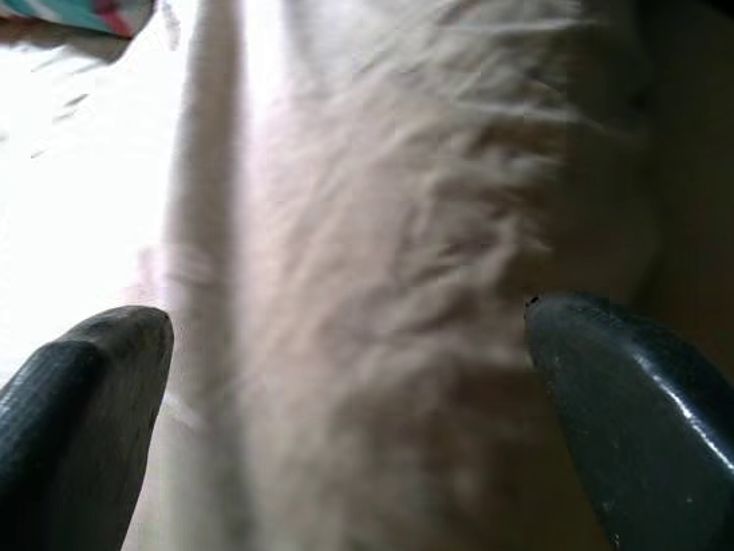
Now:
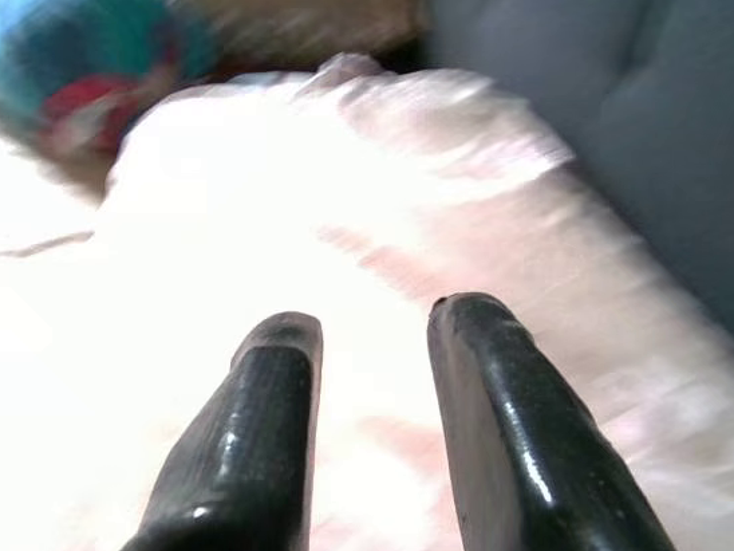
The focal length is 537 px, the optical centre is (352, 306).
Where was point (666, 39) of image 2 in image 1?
out of view
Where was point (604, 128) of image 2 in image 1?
out of view
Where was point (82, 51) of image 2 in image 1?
out of view
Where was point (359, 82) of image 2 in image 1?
out of view
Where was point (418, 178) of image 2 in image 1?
out of view
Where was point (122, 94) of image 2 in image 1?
out of view
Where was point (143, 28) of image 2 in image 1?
out of view
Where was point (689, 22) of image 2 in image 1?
out of view
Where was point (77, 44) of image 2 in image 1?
out of view
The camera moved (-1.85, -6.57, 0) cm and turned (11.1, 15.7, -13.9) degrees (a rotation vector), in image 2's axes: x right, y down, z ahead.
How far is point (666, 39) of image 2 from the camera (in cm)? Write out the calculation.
Match in image 1: out of view, so can't triangulate
Estimated depth ≈ 35.2 cm
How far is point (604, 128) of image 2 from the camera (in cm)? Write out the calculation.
Match in image 1: out of view, so can't triangulate
Estimated depth ≈ 40.7 cm
